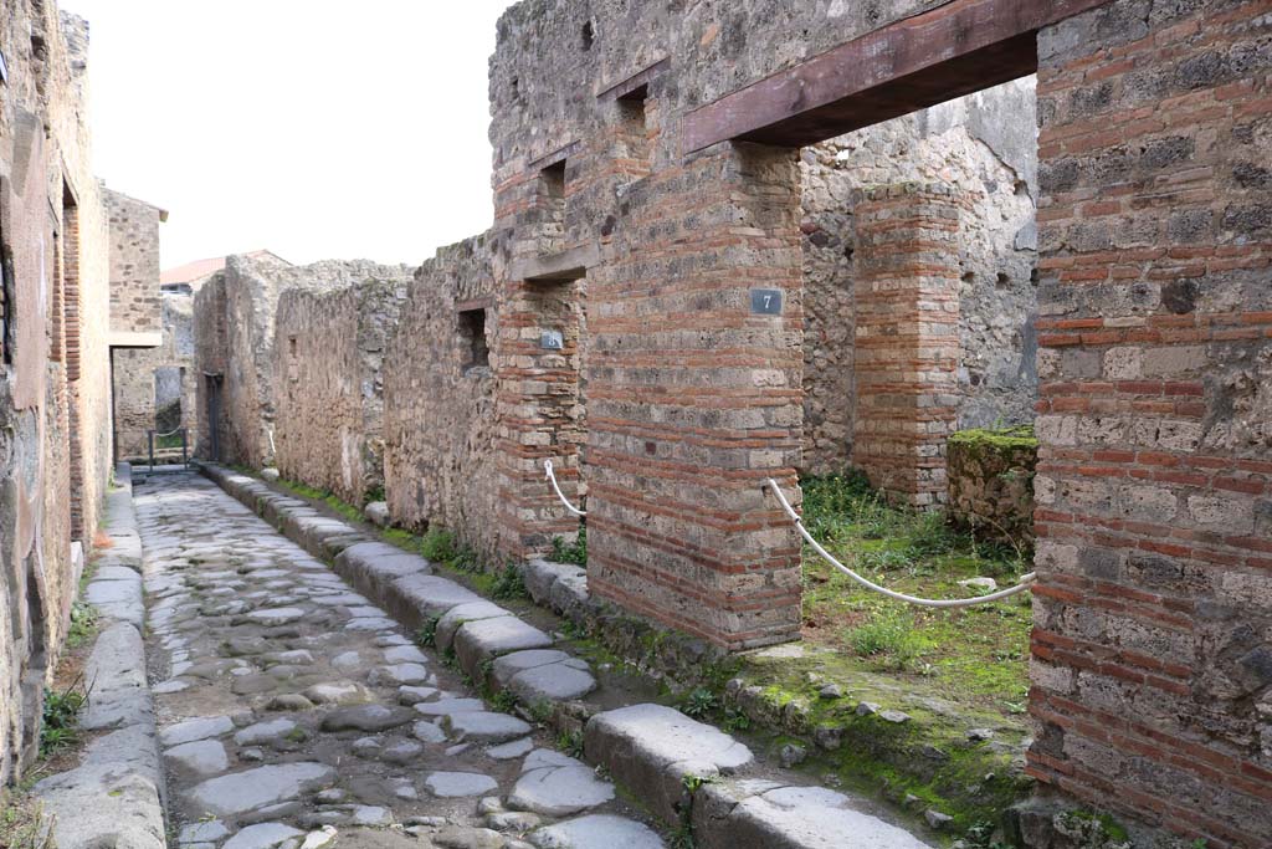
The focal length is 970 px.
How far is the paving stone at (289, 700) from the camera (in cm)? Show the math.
Endpoints: (266, 704), (313, 704)
Actual span ~ 25.6 cm
Span in pixels = 313 - 266 = 47 px
Distance = focal length * actual span / span in pixels = 970 * 25.6 / 47 = 528.3 cm
